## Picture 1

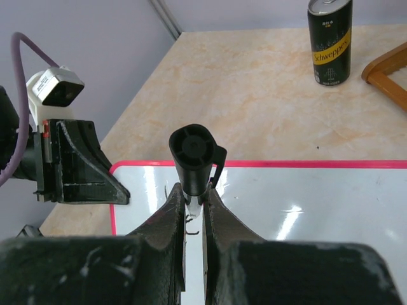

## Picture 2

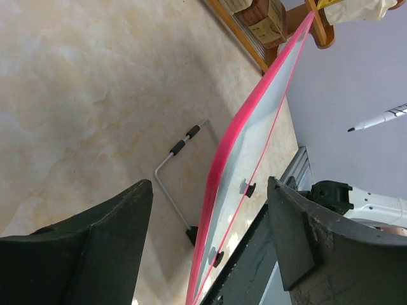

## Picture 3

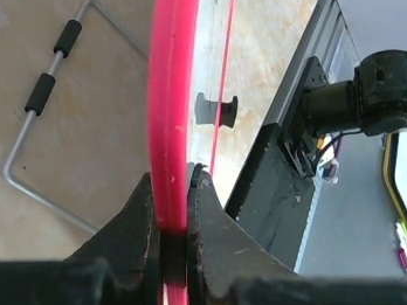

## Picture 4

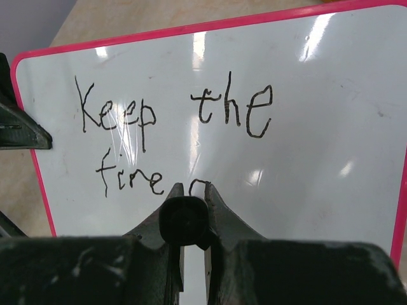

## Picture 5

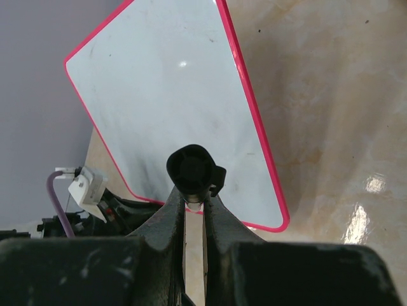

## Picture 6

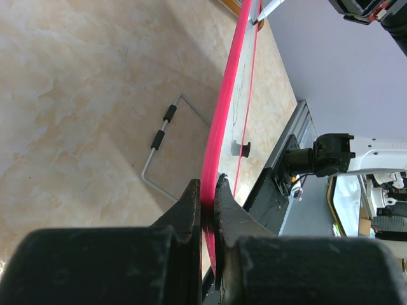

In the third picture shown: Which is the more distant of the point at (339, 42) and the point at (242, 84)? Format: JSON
{"value": "point at (339, 42)"}
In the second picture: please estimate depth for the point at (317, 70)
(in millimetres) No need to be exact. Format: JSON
{"value_mm": 779}
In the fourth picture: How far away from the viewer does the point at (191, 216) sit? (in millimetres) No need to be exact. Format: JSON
{"value_mm": 82}
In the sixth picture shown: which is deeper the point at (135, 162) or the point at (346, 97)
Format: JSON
{"value": "point at (346, 97)"}
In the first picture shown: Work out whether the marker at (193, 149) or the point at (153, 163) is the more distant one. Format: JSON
{"value": "point at (153, 163)"}
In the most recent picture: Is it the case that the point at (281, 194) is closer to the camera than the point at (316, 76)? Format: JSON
{"value": true}
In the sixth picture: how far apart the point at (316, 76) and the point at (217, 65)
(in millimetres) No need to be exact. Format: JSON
{"value_mm": 448}
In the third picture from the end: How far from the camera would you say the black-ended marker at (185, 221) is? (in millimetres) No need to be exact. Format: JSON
{"value_mm": 81}
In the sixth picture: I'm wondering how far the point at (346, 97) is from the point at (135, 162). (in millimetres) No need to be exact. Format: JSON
{"value_mm": 724}
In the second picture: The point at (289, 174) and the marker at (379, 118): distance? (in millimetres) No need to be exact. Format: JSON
{"value_mm": 486}
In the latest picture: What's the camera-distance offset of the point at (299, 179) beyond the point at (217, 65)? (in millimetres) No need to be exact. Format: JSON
{"value_mm": 171}
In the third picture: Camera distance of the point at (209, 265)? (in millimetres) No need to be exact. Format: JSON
{"value_mm": 76}
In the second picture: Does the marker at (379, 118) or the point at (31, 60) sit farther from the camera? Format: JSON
{"value": "marker at (379, 118)"}
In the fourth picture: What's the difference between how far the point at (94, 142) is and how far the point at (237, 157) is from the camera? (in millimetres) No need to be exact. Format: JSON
{"value_mm": 48}
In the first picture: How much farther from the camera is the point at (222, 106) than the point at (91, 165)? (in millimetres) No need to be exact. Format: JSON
{"value_mm": 245}
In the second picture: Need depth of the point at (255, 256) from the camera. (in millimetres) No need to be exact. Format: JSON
{"value_mm": 496}
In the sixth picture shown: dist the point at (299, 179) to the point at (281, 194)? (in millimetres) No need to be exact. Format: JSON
{"value_mm": 84}
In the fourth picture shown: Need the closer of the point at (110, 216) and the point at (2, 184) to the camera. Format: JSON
{"value": "point at (110, 216)"}
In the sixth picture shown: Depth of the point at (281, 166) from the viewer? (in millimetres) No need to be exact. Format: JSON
{"value_mm": 601}
